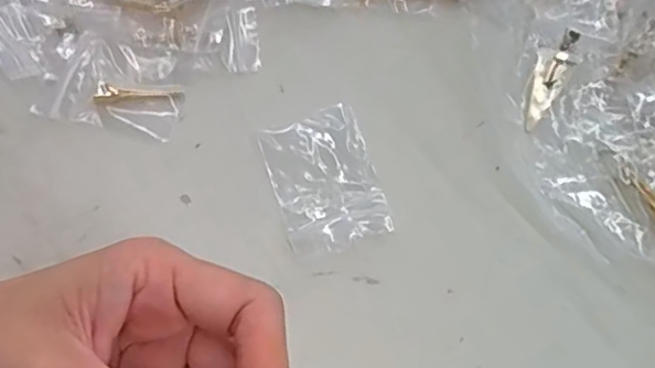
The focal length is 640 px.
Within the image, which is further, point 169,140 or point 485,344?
point 169,140

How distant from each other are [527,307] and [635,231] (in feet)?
0.220

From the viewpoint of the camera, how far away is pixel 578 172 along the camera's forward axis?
1.058 feet

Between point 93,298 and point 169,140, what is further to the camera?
point 169,140

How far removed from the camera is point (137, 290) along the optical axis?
19.7 centimetres

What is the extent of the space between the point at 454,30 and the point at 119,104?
0.609 ft

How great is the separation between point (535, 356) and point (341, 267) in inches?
3.69

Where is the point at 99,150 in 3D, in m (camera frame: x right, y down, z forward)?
(-0.112, -0.017, 0.318)

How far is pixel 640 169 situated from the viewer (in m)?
0.321

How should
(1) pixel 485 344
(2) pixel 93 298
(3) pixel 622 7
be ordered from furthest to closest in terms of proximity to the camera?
(3) pixel 622 7 → (1) pixel 485 344 → (2) pixel 93 298

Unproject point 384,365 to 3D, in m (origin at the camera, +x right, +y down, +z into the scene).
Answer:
(0.025, 0.079, 0.279)

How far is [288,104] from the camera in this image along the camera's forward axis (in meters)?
0.332

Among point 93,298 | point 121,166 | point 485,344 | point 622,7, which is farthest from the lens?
point 622,7

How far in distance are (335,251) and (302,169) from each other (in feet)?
0.154

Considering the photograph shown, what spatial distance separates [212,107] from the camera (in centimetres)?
33.0

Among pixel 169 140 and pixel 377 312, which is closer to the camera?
pixel 377 312

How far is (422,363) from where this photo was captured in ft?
0.920

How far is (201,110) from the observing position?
329mm

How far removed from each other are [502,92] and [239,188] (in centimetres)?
14.8

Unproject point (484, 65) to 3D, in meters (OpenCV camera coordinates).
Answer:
(0.086, -0.065, 0.351)

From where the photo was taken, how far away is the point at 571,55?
0.342 meters

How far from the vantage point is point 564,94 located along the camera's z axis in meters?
0.338

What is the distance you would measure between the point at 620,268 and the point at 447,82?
5.02 inches
